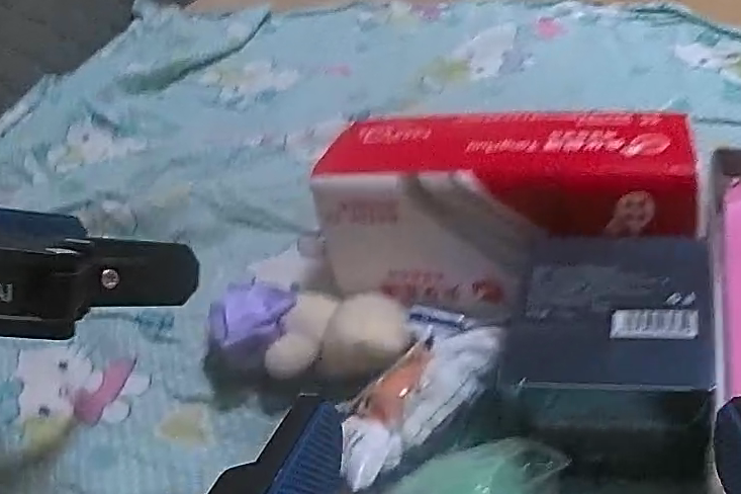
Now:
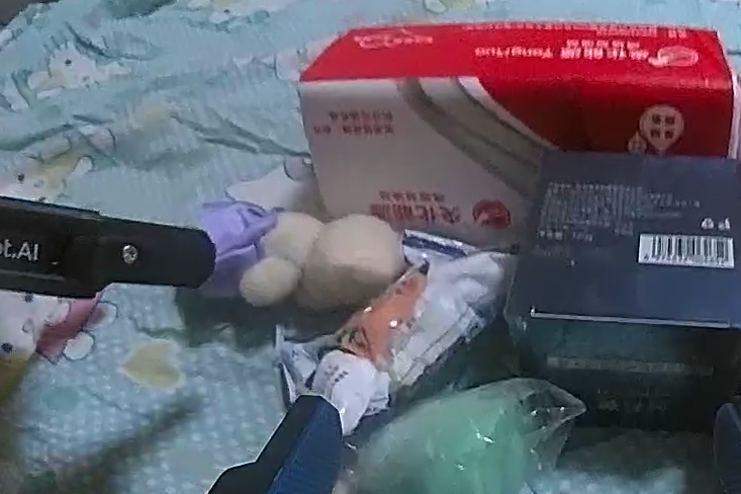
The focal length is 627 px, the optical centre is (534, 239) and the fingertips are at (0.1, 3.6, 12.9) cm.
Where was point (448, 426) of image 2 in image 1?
[452, 478]
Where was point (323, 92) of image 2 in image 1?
[334, 185]
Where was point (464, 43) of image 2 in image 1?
[458, 136]
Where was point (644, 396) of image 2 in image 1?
[623, 449]
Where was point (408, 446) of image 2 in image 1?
out of view
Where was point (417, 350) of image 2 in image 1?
[424, 415]
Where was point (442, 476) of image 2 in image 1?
out of view
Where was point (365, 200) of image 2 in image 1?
[375, 279]
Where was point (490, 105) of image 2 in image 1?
[482, 196]
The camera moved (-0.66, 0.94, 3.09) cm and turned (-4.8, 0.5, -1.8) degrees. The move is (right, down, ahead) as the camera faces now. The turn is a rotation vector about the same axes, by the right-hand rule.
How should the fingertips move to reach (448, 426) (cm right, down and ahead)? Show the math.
Same point in image 1: (452, 478)
Lens distortion: small
Without the rotation = (452, 478) rotated by (4.8, -0.5, 1.8) degrees = (442, 417)
Shift in y = 417 - 426 = -9 px, too small to triangulate
Depth ≈ 17.6 cm
Right of the camera ≈ -2.5 cm
Down from the camera ≈ 5.4 cm
From the fingertips = (right, down, depth) - fingertips = (-2.5, 5.4, 17.6) - (0.1, 3.6, 12.9) = (-2.6, 1.8, 4.7) cm
Would closing now pinch that exact spot? no
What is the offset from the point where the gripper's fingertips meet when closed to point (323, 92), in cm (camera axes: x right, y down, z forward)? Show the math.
Same point in image 1: (334, 185)
Lens distortion: too large to triangulate
Depth ≈ 23.8 cm
Right of the camera ≈ -8.5 cm
Down from the camera ≈ -5.9 cm
From the fingertips = (right, down, depth) - fingertips = (-8.5, -5.9, 23.8) - (0.1, 3.6, 12.9) = (-8.6, -9.5, 10.9) cm
Would closing now pinch that exact spot? no
